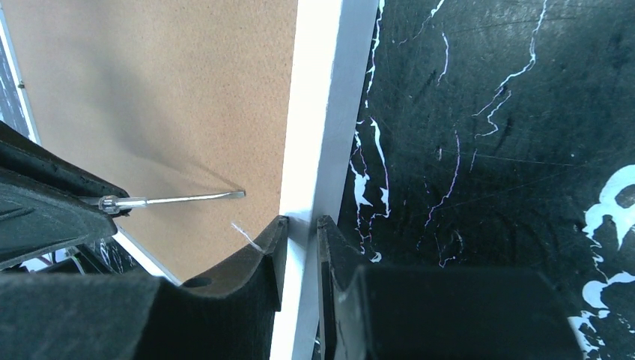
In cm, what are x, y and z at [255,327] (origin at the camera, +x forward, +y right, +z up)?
(8.1, -1.6, -3.6)

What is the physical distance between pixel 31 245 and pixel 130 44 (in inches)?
5.17

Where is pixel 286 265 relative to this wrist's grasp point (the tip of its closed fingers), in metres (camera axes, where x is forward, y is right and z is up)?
(0.013, -0.008, -0.023)

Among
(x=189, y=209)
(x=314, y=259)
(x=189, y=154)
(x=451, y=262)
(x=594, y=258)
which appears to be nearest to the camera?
(x=594, y=258)

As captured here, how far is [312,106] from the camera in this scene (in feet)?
0.413

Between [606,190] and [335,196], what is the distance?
9.5cm

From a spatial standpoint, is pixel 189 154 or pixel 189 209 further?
pixel 189 209

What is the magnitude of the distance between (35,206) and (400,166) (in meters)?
0.172

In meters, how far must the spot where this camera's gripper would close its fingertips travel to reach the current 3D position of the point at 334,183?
0.024

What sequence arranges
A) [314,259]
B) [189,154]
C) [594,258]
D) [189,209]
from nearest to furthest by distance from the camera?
1. [594,258]
2. [314,259]
3. [189,154]
4. [189,209]

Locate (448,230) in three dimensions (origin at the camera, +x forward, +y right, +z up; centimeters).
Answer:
(13.0, 5.3, -1.9)

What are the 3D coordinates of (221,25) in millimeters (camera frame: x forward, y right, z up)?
(151, -45, 74)

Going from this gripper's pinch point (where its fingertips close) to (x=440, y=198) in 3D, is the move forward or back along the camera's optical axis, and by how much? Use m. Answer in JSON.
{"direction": "back", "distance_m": 0.021}

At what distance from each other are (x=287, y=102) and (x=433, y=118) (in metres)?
0.060

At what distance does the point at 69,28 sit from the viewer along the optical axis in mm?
262

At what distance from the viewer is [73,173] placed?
0.171m

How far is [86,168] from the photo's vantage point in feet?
1.109

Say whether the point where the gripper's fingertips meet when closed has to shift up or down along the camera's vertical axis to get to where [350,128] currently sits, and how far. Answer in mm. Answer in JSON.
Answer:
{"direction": "up", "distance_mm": 41}

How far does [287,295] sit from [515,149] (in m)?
0.124

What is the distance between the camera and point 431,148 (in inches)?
4.92

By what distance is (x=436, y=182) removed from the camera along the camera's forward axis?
12.8 centimetres

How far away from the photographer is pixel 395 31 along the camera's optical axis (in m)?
0.120

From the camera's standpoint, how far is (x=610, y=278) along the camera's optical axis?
0.102 meters

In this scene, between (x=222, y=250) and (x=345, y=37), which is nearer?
(x=345, y=37)

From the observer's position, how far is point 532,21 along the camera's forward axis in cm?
9.5

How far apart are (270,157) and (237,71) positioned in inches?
1.71

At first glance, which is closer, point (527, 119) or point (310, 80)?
point (527, 119)
